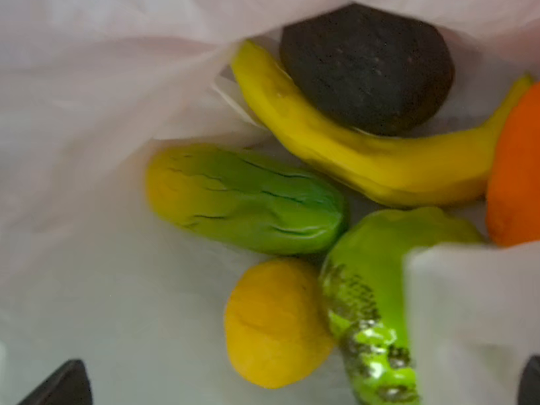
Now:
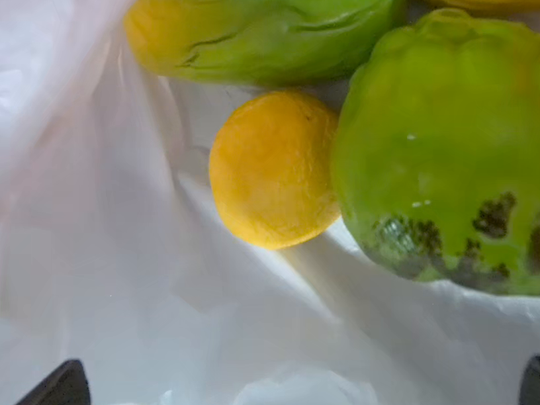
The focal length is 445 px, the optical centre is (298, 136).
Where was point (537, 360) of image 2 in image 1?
on the gripper
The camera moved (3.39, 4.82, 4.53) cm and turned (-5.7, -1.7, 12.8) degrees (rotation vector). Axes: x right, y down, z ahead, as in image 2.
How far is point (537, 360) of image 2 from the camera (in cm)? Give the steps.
Match in image 1: it moves with the camera, so can't triangulate
Depth ≈ 9.2 cm
